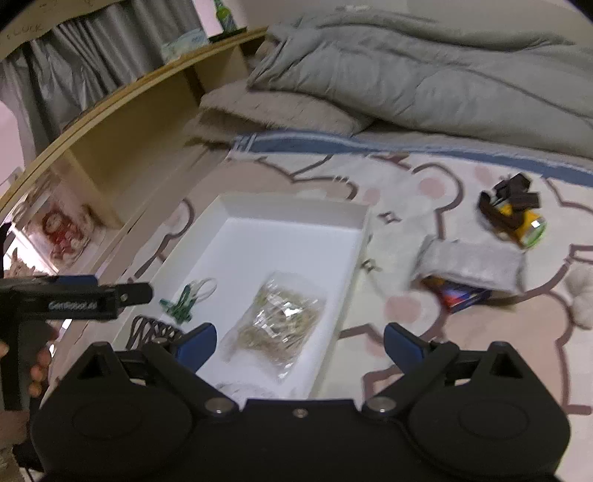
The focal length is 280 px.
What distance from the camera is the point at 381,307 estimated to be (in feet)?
1.02

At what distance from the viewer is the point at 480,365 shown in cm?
6.6

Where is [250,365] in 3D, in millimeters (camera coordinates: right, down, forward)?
(-60, 123, 300)

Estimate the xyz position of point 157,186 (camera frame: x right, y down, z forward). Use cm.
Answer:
(-38.8, -19.3, 65.2)

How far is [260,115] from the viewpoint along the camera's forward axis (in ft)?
1.94

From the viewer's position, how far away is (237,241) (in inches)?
17.72

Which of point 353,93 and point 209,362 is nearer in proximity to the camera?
point 209,362

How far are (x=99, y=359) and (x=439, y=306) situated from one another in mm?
313

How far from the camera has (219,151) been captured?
0.73 meters

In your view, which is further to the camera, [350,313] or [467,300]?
[350,313]

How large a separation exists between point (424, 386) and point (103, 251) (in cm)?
70.2

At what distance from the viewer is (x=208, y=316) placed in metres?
0.36

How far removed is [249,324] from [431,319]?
0.681ft

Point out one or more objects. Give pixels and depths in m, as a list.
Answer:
- grey folded cloth (471,265): 0.266 m
- cartoon-print bedsheet (426,193): 0.400 m
- small red-and-blue box (463,299): 0.268 m

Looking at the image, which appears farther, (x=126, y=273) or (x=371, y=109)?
(x=371, y=109)

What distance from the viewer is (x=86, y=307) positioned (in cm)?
12.9

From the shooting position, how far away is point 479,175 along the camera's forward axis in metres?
0.38

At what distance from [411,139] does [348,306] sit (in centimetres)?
44.7
